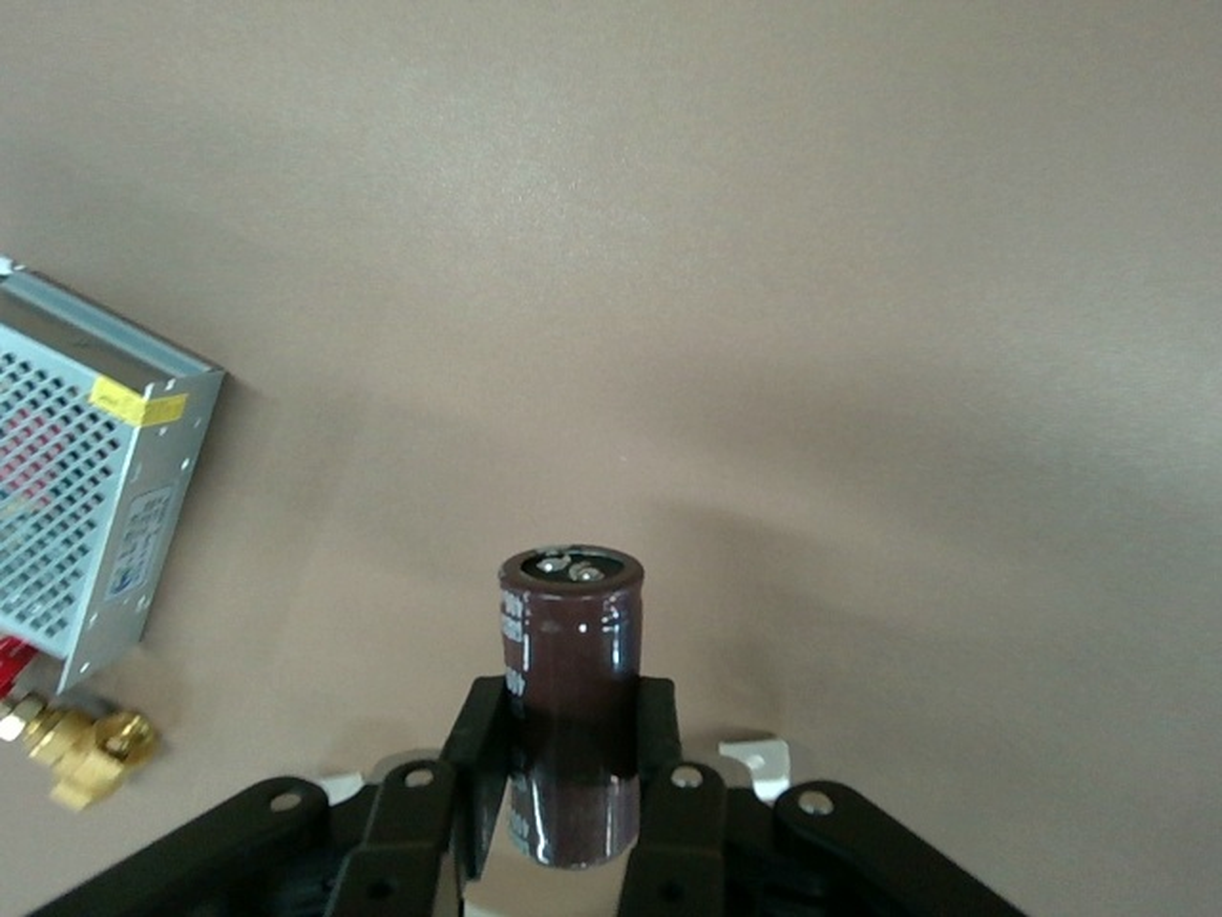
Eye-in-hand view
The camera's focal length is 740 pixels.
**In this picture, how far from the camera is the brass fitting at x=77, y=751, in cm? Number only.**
29.7

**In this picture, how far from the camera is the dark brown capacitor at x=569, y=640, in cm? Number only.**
14.5

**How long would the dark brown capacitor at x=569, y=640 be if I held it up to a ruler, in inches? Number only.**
2.6

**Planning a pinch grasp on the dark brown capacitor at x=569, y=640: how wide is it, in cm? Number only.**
2.6

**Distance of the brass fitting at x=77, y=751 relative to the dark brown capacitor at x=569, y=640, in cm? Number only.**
27.2

